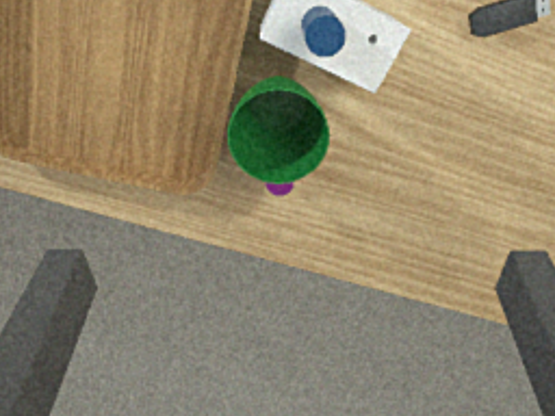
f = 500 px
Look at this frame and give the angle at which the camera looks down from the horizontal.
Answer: Approx. 60°.
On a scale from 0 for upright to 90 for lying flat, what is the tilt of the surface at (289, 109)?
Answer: Approx. 89°.
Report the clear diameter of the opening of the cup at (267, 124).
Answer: Approx. 55 millimeters.
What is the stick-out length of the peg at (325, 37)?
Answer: Approx. 35 millimeters.
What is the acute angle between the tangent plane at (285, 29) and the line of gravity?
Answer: Approx. 90°.
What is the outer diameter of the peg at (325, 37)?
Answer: Approx. 20 millimeters.
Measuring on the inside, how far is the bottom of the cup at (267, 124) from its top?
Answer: Approx. 59 millimeters.
